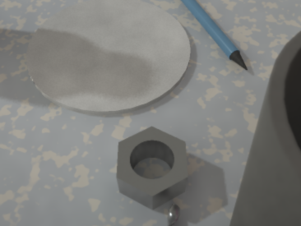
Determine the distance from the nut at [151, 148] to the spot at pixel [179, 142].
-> 1.5 centimeters
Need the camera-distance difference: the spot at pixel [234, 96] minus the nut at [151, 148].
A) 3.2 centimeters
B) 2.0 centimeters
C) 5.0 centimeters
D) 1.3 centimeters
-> A
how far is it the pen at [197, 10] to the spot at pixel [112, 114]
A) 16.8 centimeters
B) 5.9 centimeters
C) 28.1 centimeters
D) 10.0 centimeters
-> D
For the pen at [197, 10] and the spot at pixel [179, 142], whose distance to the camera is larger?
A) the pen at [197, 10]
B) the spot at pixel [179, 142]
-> A
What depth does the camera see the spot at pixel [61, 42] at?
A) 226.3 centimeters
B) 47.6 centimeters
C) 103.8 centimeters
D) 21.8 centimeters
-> D
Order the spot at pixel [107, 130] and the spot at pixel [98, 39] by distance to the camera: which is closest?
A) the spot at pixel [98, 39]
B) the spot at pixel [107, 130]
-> B
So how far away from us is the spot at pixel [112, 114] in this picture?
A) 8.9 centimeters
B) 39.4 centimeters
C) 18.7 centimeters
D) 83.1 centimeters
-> C
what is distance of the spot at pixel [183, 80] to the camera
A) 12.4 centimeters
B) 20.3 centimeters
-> B
